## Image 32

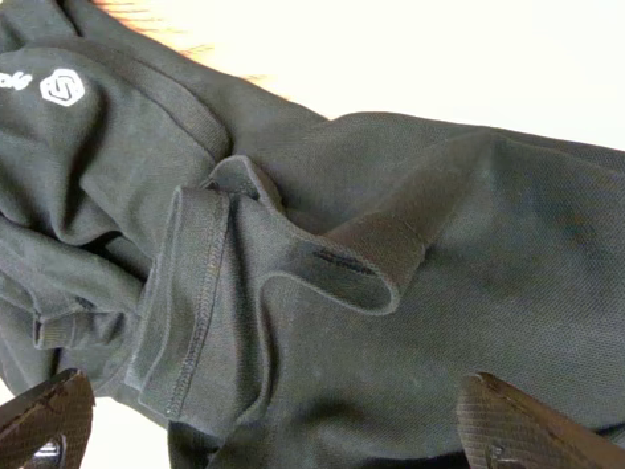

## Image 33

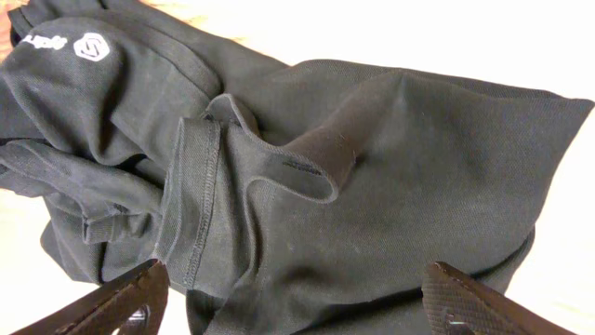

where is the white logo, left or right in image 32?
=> left
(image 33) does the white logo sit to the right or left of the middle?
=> left
